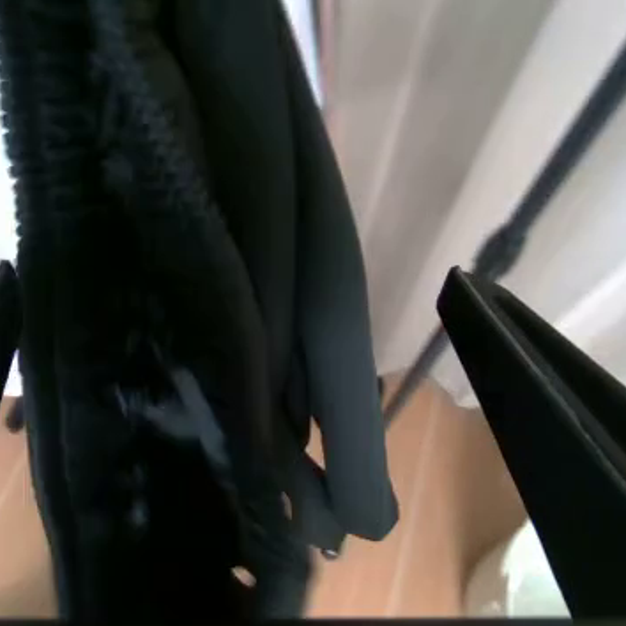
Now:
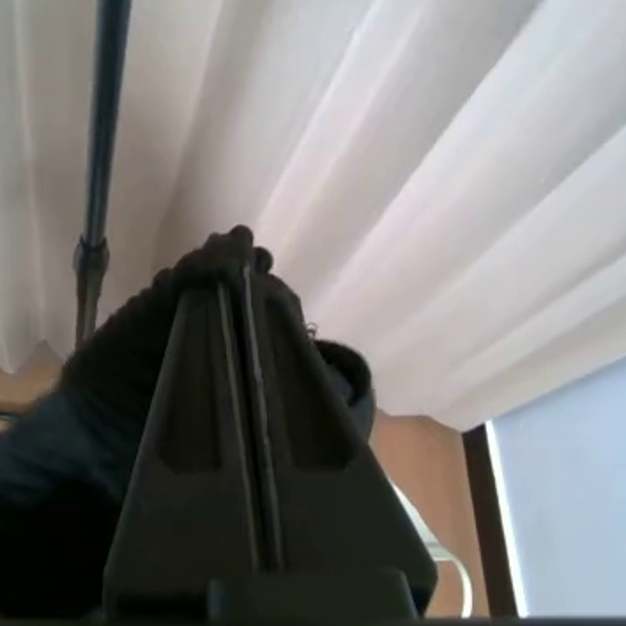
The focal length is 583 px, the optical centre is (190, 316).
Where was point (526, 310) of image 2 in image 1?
out of view
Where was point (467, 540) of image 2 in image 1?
out of view
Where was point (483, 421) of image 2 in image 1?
out of view
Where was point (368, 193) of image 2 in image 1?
out of view
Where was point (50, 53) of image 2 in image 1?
[446, 49]
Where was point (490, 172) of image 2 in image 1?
out of view
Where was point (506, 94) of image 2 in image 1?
out of view
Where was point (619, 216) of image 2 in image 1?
out of view
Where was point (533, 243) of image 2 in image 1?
out of view
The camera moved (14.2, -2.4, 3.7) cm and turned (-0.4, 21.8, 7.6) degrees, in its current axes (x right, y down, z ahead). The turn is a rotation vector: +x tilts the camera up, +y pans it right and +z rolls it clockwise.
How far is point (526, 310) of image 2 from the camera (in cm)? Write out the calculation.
In image 1: out of view, so can't triangulate
Depth ≈ 98.1 cm
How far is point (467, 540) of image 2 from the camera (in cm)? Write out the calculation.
In image 1: out of view, so can't triangulate
Depth ≈ 136.1 cm
